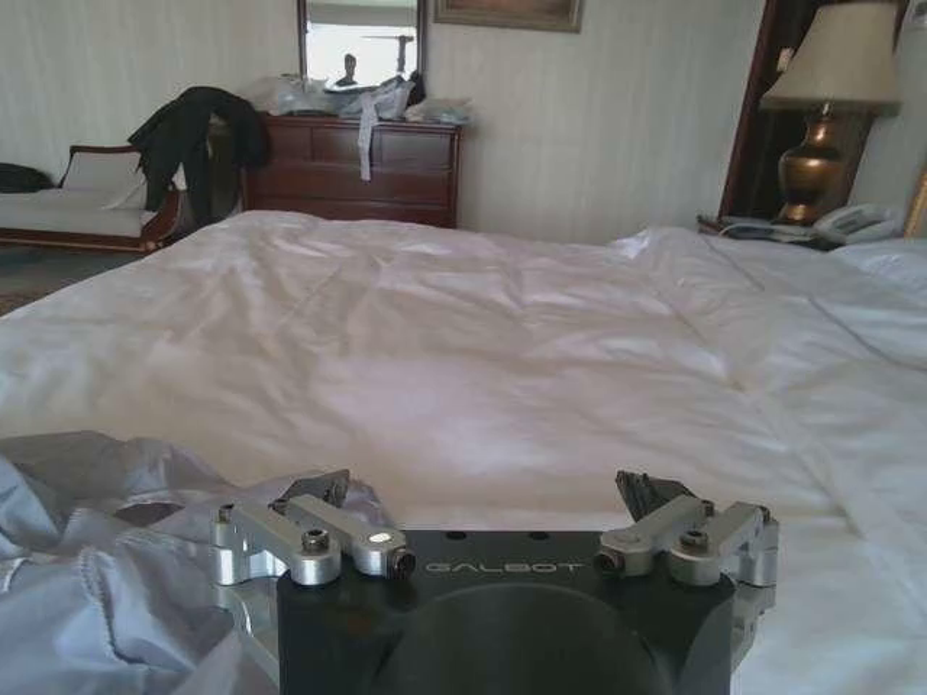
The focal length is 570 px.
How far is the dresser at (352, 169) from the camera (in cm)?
303.7
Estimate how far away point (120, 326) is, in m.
0.768
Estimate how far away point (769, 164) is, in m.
3.171
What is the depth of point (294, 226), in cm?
148.7
